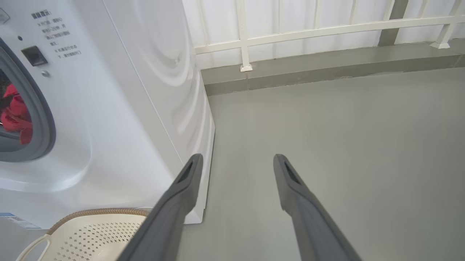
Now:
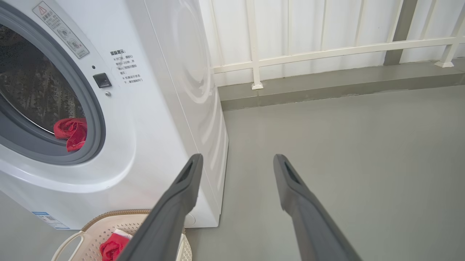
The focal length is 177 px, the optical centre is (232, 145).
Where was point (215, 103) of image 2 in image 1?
[197, 87]
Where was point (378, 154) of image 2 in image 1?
[372, 140]
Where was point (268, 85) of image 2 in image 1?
[258, 67]
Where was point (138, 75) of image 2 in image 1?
[75, 46]
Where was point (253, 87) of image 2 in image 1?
[241, 69]
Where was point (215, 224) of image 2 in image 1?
[199, 220]
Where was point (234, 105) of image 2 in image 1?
[221, 89]
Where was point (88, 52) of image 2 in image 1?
[8, 17]
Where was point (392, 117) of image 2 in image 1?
[386, 101]
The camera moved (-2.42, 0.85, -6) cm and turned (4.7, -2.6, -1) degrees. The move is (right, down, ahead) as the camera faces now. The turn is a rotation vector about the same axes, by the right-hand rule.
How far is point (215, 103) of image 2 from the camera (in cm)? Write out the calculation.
Same point in image 1: (197, 87)
Lens distortion: small
Without the rotation = (197, 87) rotated by (-4.7, 2.6, 1) degrees = (207, 103)
Parallax in x = 207 − 215 = -8 px, too small to triangulate
Depth by eye ≈ 69.3 cm
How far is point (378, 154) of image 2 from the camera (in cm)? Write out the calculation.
Same point in image 1: (372, 140)
Lens distortion: small
Without the rotation = (372, 140) rotated by (-4.7, 2.6, 1) degrees = (386, 157)
Parallax in x = 386 − 378 = 8 px, too small to triangulate
Depth by eye ≈ 69.5 cm
